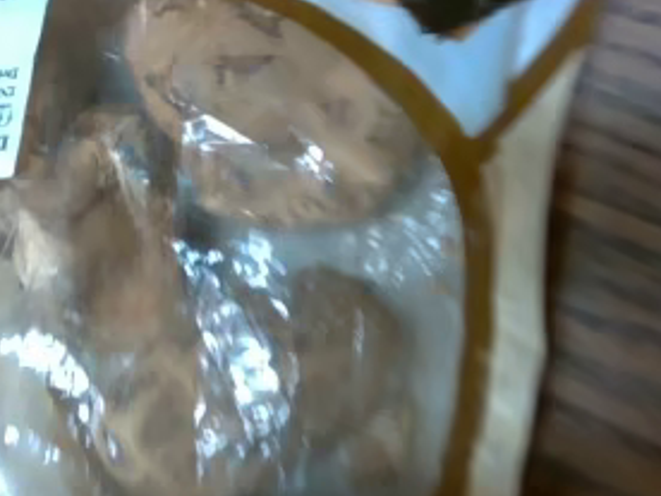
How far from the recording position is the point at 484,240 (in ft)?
0.39

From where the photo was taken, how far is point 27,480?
11.3 cm

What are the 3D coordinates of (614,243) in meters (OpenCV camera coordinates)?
(0.043, 0.000, 0.124)

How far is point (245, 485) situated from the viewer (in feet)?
0.36

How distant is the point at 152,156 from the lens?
0.366ft

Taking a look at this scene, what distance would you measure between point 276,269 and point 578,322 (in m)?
0.05

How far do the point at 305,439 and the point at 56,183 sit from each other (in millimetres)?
52

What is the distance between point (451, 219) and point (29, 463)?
0.241 ft

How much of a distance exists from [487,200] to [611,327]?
0.03 metres

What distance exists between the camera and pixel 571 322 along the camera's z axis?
126 millimetres

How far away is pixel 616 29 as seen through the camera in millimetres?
124

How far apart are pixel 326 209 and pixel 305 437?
3.3cm

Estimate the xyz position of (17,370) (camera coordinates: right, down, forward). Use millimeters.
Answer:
(-47, 18, 112)

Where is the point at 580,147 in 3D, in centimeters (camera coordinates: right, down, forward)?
(3.8, -1.5, 12.6)

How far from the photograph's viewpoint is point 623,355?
12.4 cm

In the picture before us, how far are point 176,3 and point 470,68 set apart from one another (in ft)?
0.14

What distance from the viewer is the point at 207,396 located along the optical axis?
0.361 feet

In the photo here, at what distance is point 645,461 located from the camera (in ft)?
0.40
